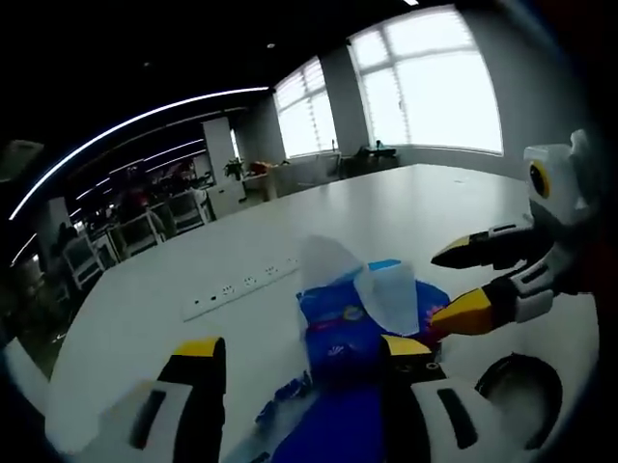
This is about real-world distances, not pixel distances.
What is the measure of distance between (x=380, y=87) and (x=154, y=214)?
120.37 inches

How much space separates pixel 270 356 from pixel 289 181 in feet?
4.508

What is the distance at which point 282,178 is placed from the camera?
4.798 feet

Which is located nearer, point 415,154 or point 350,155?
point 415,154

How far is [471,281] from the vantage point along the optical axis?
0.229 metres

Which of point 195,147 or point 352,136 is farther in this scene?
point 195,147

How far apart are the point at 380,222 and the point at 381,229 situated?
4.2 centimetres

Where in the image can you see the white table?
(193,270)

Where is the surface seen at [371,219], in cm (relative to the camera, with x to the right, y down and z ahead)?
(16.6, -6.3, 51.1)

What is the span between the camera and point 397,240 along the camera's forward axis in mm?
386

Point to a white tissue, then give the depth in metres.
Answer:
(386, 289), 0.155 metres

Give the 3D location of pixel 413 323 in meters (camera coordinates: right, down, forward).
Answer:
(0.083, 0.063, 0.136)

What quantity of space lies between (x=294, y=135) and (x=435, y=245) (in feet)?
12.652

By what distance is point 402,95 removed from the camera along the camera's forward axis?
1.657 m

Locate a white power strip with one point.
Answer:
[241,286]

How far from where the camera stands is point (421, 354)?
7.5 cm

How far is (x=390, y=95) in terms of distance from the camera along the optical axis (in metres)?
1.767

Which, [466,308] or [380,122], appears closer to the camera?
[466,308]

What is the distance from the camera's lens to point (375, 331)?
0.443 feet

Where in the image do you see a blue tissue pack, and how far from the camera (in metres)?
(348, 323), 0.142 metres

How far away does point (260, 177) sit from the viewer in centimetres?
287.9
